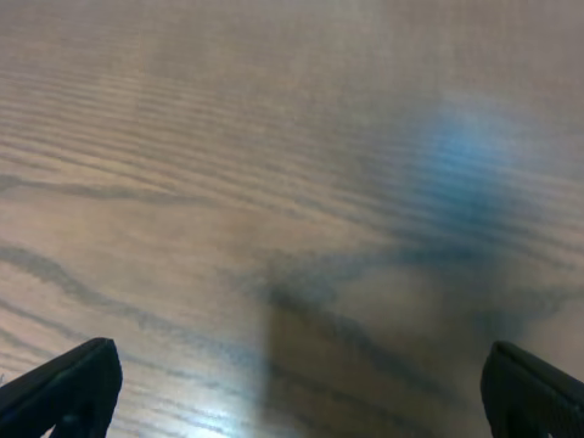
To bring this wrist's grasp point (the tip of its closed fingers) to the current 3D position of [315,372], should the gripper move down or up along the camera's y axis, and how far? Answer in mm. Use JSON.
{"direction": "down", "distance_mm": 36}

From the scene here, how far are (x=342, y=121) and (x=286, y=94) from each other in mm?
39

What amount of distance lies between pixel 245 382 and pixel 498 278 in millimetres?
128

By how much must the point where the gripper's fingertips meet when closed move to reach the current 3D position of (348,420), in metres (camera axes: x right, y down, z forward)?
(0.024, 0.053, 0.075)

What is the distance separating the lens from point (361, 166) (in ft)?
0.706

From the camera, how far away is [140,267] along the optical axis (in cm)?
20.7

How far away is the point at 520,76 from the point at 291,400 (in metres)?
0.217

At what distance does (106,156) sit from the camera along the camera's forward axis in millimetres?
237

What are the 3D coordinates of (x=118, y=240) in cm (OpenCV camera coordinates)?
(-9.4, 1.2, 21.5)

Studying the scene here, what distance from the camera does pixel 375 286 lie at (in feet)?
0.623

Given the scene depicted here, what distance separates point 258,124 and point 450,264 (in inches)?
5.15

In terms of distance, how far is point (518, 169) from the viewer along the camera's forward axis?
0.204 m

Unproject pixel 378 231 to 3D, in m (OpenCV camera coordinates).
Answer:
(0.044, 0.006, 0.200)

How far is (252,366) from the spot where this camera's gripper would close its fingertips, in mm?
96

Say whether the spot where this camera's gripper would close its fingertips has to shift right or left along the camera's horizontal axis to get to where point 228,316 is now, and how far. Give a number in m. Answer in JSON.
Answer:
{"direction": "left", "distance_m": 0.031}

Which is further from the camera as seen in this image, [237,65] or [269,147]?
[237,65]

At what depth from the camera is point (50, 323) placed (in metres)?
0.202

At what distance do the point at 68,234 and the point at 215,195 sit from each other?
0.085m

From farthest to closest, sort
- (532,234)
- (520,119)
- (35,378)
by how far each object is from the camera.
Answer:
(520,119)
(532,234)
(35,378)

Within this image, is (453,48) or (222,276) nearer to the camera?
(222,276)

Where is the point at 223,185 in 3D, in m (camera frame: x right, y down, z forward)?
(-0.038, -0.019, 0.220)

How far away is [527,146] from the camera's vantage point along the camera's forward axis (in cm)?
20.8

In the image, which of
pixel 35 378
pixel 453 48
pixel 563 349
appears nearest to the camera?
pixel 35 378

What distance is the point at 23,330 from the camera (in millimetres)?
202

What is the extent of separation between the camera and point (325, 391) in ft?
0.575

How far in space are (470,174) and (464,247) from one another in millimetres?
41

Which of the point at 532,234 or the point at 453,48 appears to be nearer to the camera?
the point at 532,234
